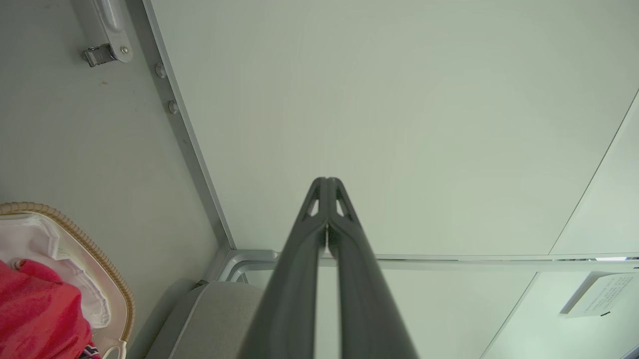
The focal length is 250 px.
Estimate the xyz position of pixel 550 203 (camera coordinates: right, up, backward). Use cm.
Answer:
(67.0, -9.9, -68.3)

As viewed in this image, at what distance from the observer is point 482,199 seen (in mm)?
699

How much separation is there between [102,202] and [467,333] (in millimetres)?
1475

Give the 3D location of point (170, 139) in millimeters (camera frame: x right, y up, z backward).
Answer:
(-438, 90, -693)

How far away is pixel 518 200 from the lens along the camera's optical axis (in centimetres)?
68.8

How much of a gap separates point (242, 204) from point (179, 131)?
29.9 cm

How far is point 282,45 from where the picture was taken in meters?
0.54

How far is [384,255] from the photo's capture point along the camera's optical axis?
2.925 feet

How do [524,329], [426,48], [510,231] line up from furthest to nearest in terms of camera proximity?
[524,329], [510,231], [426,48]

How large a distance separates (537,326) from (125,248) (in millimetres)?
1580

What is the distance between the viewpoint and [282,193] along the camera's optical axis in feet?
2.53

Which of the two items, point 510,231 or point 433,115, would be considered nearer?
point 433,115

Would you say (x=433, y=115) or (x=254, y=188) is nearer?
(x=433, y=115)

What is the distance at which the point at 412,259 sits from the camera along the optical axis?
2.928ft

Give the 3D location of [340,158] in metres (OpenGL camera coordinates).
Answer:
(0.056, 0.033, -0.688)

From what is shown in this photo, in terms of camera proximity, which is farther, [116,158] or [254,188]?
[254,188]

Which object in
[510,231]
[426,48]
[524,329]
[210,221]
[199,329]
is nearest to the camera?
[426,48]

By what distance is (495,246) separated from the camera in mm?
799

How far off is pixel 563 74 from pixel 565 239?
0.56 m

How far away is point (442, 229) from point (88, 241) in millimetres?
872

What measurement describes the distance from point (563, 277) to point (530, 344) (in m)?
0.53

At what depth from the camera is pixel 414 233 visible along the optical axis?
81.7cm

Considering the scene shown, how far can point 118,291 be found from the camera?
0.38 meters
